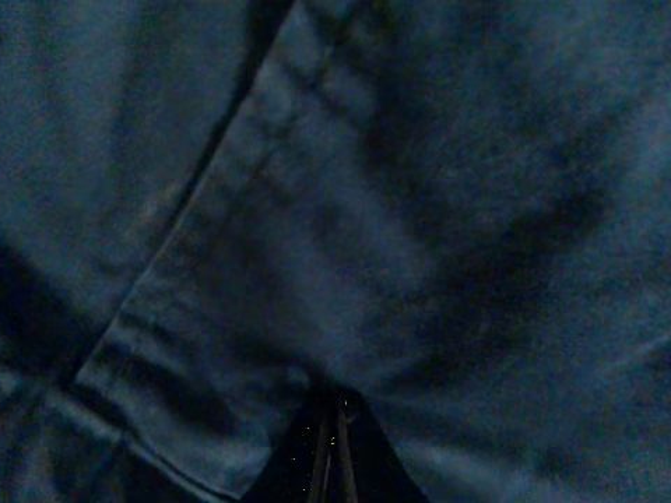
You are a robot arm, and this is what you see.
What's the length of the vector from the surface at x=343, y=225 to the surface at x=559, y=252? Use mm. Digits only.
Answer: 49
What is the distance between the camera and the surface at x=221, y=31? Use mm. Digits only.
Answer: 93
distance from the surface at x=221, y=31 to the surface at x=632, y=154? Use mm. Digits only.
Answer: 89
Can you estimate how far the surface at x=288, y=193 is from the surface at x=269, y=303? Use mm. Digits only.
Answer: 26
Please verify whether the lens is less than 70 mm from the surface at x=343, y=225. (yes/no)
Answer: No
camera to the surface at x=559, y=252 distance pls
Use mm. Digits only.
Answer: 101
